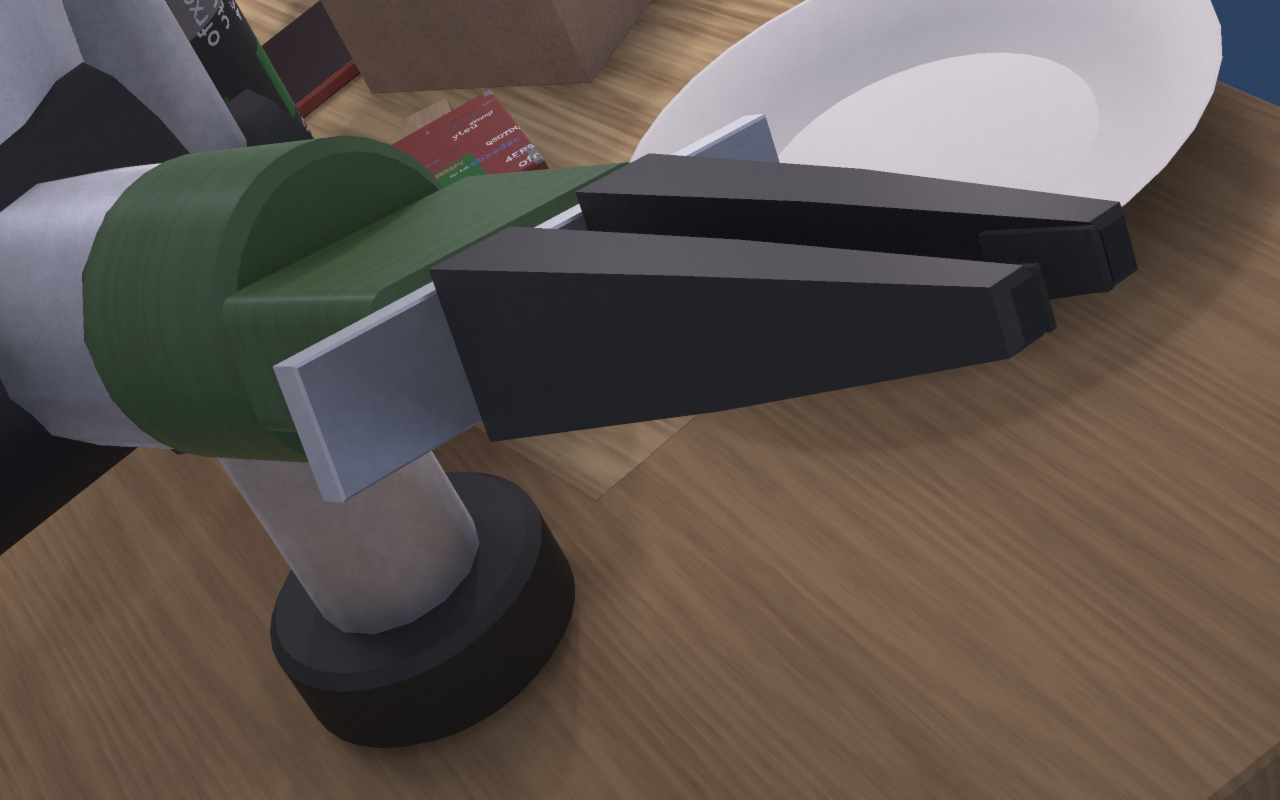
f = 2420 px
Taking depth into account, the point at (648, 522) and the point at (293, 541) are 12.6 cm apart.
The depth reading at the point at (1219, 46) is 83.6 cm.
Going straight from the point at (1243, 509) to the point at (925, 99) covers 27.2 cm.
